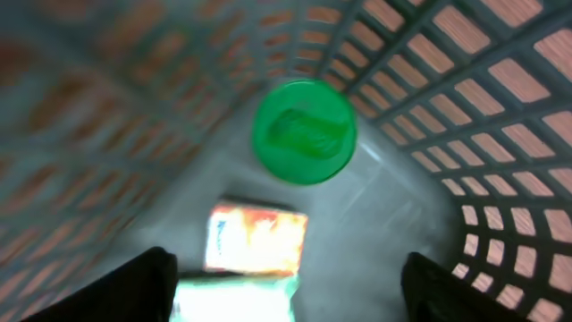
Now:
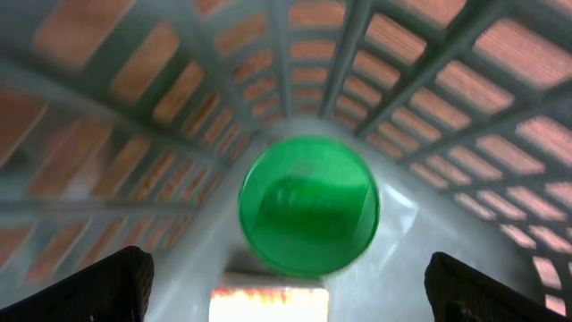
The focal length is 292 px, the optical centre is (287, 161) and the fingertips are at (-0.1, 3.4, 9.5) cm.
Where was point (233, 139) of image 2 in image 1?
[245, 84]
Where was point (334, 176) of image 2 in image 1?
[327, 113]
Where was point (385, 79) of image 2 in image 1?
[371, 45]
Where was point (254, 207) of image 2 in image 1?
[263, 129]
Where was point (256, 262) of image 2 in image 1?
[248, 191]
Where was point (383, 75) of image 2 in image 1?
[372, 41]
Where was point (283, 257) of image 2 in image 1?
[283, 169]
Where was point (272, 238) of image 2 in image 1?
[275, 152]
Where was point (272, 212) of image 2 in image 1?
[276, 134]
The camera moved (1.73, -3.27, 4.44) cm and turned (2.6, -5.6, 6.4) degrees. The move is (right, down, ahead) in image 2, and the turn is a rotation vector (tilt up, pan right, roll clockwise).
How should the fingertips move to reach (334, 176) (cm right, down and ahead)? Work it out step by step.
In image 1: (327, 113)
Lens distortion: small
Without the rotation = (327, 113) rotated by (-2.6, 5.6, -6.4) degrees = (351, 120)
Parallax in y = 120 - 176 = -56 px
Pixels from centre = 120 - 161 = -41 px
Depth = (focal length · move down - pixels from centre · move ahead) / parallax = (292 · (-3.27) - (-41) · 4.44) / (-56) = (-954.84 - (-182.04)) / (-56) = -772.8 / (-56) = 13.8 cm
Right of the camera = (x - centre x) · depth / focal length = (334 - 287) · 13.8 / 292 = 2.2 cm
Down from the camera = (y - centre y) · depth / focal length = (176 - 161) · 13.8 / 292 = 0.7 cm
Offset = (right, down, depth) - fingertips = (2.2, 0.7, 13.8) - (-0.1, 3.4, 9.5) = (2.3, -2.7, 4.3) cm
Would closing now pinch that exact spot? no
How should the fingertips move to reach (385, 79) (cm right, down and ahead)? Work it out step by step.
In image 1: (371, 45)
Lens distortion: small
Without the rotation = (371, 45) rotated by (-2.6, 5.6, -6.4) degrees = (388, 46)
Parallax in y = 46 - 79 = -33 px
Pixels from centre = 46 - 161 = -115 px
Depth = (focal length · move down - pixels from centre · move ahead) / parallax = (292 · (-3.27) - (-115) · 4.44) / (-33) = (-954.84 - (-510.6)) / (-33) = -444.24 / (-33) = 13.5 cm
Right of the camera = (x - centre x) · depth / focal length = (385 - 287) · 13.5 / 292 = 4.5 cm
Down from the camera = (y - centre y) · depth / focal length = (79 - 161) · 13.5 / 292 = -3.8 cm
Offset = (right, down, depth) - fingertips = (4.5, -3.8, 13.5) - (-0.1, 3.4, 9.5) = (4.6, -7.2, 4.0) cm
Would closing now pinch that exact spot? no
